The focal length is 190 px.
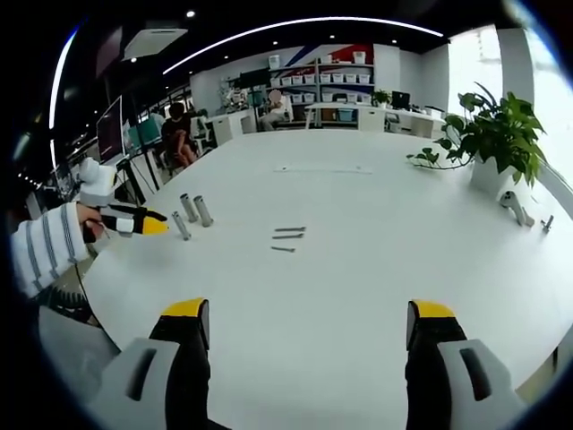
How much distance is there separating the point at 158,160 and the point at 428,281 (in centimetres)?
294.1

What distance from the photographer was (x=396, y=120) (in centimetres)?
349.6

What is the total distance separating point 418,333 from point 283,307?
16.6 centimetres

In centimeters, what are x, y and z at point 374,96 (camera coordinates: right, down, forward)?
(127.9, -207.0, 251.8)

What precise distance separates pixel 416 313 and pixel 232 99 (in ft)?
16.650

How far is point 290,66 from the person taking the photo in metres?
3.991

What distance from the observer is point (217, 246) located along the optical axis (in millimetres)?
315

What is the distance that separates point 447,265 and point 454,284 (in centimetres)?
3.8

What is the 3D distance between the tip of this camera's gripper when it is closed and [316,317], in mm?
97

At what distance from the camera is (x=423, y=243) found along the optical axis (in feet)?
0.897

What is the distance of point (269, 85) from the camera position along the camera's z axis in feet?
14.501

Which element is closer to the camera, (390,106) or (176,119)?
(176,119)

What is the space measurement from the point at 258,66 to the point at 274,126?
8.074 feet

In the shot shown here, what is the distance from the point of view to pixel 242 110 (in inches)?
147.66

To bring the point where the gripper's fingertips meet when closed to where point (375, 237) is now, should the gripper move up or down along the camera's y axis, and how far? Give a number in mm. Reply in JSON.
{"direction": "up", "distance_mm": 31}

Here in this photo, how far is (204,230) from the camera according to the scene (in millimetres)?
354

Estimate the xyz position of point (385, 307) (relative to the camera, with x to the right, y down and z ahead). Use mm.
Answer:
(108, 110, 201)

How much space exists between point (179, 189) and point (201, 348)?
588 mm

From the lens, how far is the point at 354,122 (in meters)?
4.295

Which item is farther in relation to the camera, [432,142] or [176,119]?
[176,119]

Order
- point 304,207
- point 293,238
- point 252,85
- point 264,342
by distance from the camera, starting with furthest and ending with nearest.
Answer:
point 252,85 → point 304,207 → point 293,238 → point 264,342

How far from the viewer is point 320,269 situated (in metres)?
0.262

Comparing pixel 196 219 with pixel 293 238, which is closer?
pixel 293 238

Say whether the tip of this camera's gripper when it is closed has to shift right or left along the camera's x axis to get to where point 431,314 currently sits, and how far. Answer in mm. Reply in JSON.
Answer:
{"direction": "right", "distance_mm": 87}

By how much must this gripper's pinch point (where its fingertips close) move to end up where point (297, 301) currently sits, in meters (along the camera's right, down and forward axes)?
(-0.005, 0.042, 0.099)

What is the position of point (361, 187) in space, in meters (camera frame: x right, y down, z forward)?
(0.150, -0.076, 0.434)

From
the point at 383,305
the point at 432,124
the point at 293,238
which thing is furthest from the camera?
the point at 432,124
